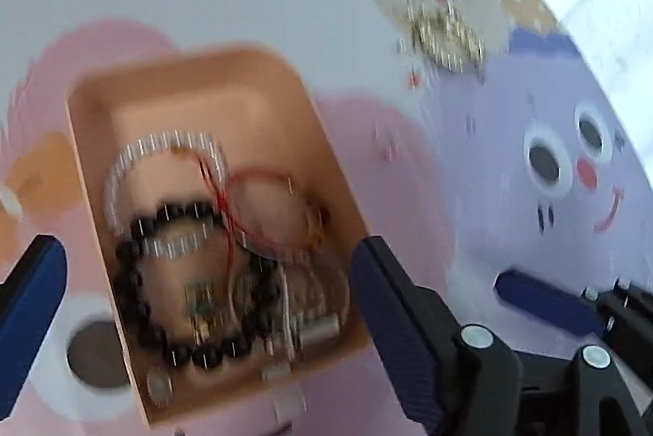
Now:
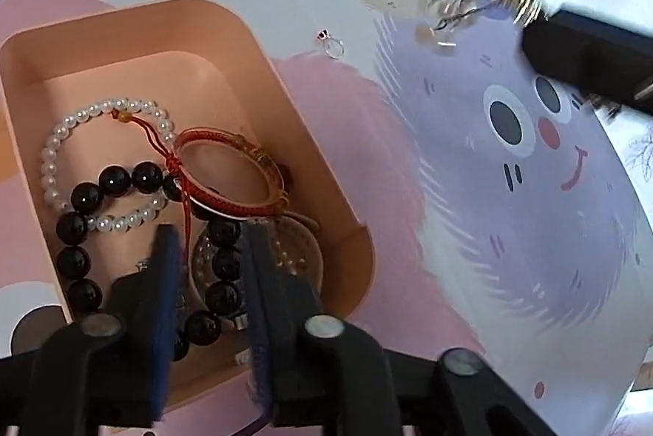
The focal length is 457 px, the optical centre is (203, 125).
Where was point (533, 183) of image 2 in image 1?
[565, 224]
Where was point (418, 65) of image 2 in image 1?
[462, 104]
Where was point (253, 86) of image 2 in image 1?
[301, 127]
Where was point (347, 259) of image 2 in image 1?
hidden
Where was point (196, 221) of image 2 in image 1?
[239, 253]
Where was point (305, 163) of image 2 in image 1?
[342, 205]
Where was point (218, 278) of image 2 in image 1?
[254, 305]
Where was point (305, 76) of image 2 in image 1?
[352, 116]
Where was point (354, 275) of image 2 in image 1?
hidden
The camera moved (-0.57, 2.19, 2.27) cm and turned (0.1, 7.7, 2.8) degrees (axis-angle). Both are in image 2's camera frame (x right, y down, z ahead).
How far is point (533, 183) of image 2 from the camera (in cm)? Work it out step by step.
In image 1: (565, 224)
Lens distortion: too large to triangulate
Depth by eye ≈ 29.4 cm
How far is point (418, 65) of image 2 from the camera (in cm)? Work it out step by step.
In image 1: (462, 104)
Lens distortion: too large to triangulate
Depth by eye ≈ 31.8 cm
